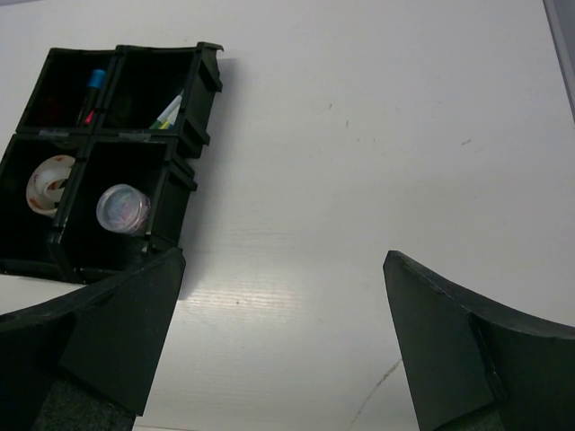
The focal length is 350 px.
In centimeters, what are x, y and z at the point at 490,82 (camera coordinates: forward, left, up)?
(44.6, -25.0, 16.7)

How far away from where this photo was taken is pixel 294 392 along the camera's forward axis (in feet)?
1.221

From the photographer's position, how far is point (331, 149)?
0.454 m

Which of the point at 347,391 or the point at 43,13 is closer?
the point at 347,391

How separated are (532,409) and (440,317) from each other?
0.032 m

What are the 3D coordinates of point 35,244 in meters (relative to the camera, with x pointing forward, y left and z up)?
(0.466, 0.348, -0.042)

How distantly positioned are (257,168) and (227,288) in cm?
15.8

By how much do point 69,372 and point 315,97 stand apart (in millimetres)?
457

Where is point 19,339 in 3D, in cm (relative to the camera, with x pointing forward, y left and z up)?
(6.3, 5.0, -2.3)

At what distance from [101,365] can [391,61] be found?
1.632 feet

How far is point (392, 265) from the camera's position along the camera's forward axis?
5.42 inches

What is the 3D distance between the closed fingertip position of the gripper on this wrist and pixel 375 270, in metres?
0.269

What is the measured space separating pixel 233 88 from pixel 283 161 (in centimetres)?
14.7

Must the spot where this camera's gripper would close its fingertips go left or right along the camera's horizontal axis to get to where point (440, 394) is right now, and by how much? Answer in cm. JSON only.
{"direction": "right", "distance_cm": 4.4}

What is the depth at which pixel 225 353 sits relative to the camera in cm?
39.6

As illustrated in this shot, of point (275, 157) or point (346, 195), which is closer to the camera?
point (346, 195)

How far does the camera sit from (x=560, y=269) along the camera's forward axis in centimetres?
36.5

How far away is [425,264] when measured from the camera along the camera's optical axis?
0.390 meters

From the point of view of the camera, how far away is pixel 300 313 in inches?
15.59

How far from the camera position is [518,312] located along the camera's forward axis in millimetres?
82

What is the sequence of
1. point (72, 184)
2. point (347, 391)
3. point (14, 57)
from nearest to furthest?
point (347, 391)
point (72, 184)
point (14, 57)

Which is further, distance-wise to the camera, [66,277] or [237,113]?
[237,113]

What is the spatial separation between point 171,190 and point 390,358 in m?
0.306

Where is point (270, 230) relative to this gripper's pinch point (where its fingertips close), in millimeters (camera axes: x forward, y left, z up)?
(284, 24, -2)

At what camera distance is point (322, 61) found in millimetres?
501

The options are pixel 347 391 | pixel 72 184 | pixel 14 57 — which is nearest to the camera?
pixel 347 391

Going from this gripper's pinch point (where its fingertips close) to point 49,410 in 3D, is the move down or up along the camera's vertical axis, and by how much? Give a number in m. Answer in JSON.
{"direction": "down", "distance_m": 0.022}
